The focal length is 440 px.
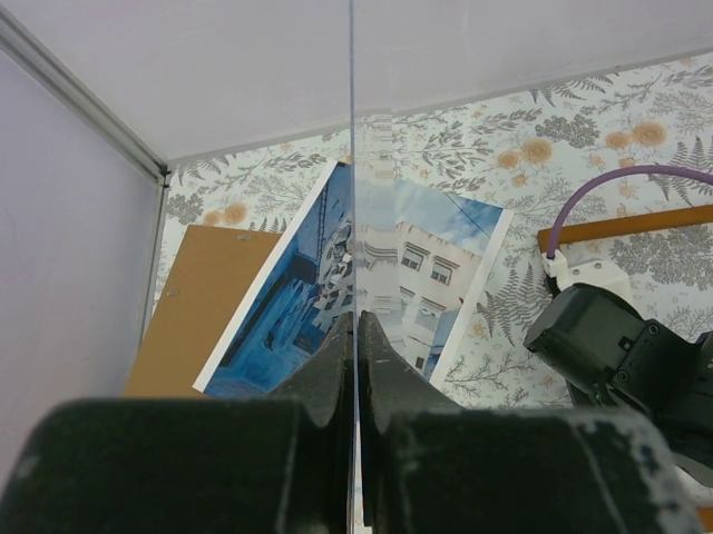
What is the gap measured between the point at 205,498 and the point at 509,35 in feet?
2.292

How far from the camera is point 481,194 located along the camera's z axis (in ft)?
2.004

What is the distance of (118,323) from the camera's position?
0.665 m

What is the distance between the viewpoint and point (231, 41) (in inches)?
23.09

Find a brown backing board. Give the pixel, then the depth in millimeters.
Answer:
(189,300), 647 millimeters

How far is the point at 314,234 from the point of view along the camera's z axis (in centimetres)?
64.4

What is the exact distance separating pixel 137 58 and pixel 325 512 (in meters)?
0.702

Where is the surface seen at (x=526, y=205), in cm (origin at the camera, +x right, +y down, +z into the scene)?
(22.1, -8.5, 59.0)

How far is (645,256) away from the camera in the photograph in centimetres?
52.8

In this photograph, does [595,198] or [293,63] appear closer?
[595,198]

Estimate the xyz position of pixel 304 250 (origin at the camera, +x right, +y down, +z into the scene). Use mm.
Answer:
(-85, -25, 635)

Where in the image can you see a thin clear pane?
(351, 167)

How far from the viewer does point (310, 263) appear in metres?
0.624

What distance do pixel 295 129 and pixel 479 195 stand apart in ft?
1.073

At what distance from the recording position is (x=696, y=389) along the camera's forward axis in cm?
23.9

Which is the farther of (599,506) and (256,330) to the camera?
(256,330)

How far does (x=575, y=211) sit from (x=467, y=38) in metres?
0.281

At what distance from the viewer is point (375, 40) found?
59.8 centimetres

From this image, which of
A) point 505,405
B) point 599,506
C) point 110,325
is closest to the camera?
point 599,506
